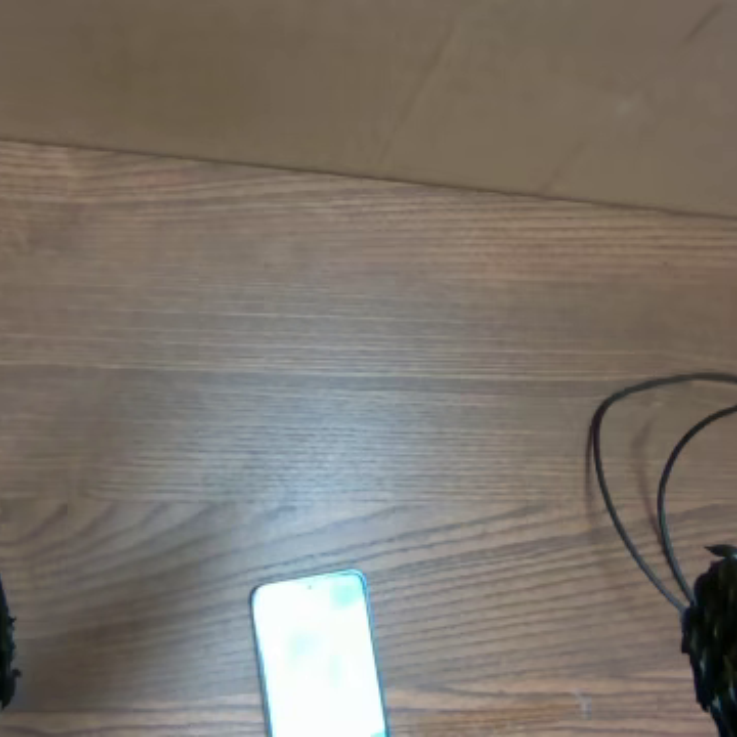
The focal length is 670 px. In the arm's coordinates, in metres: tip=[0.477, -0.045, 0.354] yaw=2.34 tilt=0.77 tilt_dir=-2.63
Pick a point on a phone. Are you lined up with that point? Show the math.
Phone: at (322, 695)
Going straight down, the gripper lands at: (193, 568)
Gap right in the image ≈ 0.085 m
Gap up in the image ≈ -0.076 m
Image right, in the arm's axes = (cos(yaw), sin(yaw)) = (cos(2.34), sin(2.34)) = (-0.696, 0.718)
Image up, in the arm's axes = (-sin(yaw), cos(yaw)) = (-0.718, -0.696)
Move = gap right × image right + gap up × image up = 0.085 × (-0.696, 0.718) + (-0.076) × (-0.718, -0.696) = (-0.005, 0.114) m
Target = tip + move = (0.477, -0.045) + (-0.005, 0.114) = (0.472, 0.069) m
Length of the move = √((-0.005)² + 0.114²) = 0.114 m
Lined up (within 0.02 m)? 0.114 ≥ 0.02, so no
